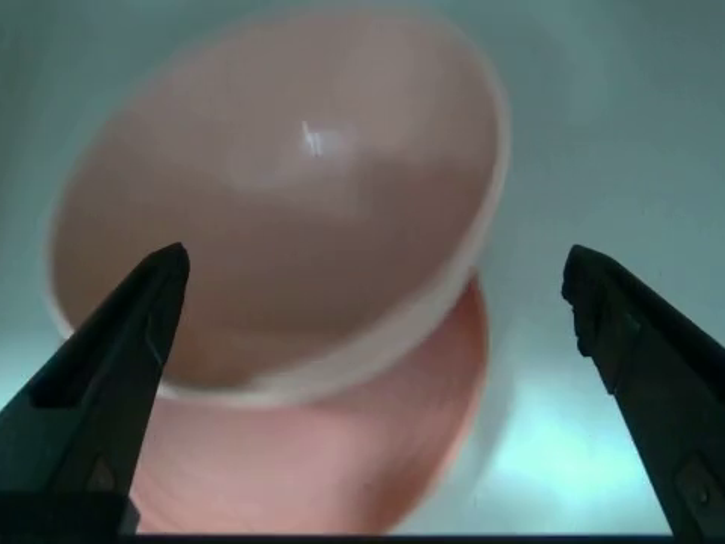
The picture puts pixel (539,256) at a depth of 17.8 cm.
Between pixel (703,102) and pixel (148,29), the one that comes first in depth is pixel (703,102).
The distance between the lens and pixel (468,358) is 15.4 cm.
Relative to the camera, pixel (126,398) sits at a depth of 8.3 cm.
